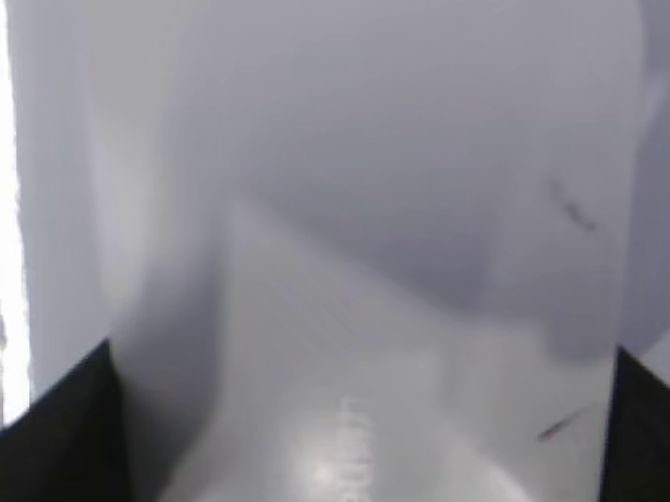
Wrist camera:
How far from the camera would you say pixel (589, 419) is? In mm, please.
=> 97 mm.
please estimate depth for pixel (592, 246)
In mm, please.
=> 90 mm.
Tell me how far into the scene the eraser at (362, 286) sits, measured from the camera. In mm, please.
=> 92 mm.
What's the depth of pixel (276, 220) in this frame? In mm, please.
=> 90 mm.
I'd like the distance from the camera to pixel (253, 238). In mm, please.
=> 91 mm.
